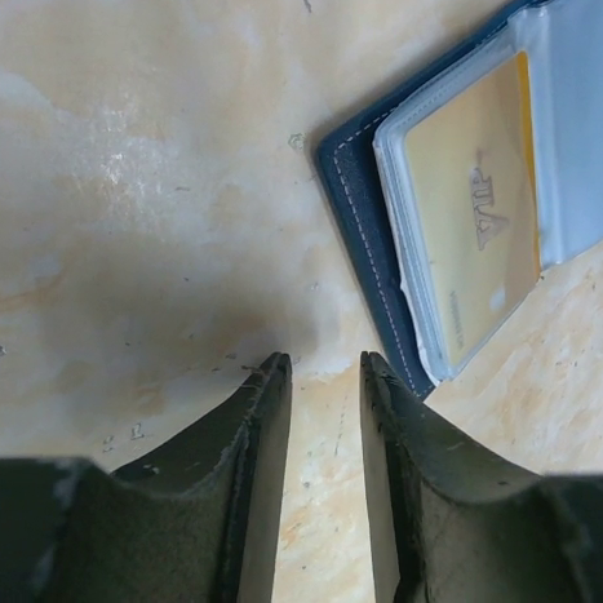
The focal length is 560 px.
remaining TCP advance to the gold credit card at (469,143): 5.0 cm.
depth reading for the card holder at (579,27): 17.4 cm.
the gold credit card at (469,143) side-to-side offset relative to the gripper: Right by 4.1 cm.
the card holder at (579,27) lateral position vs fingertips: Right by 8.1 cm.
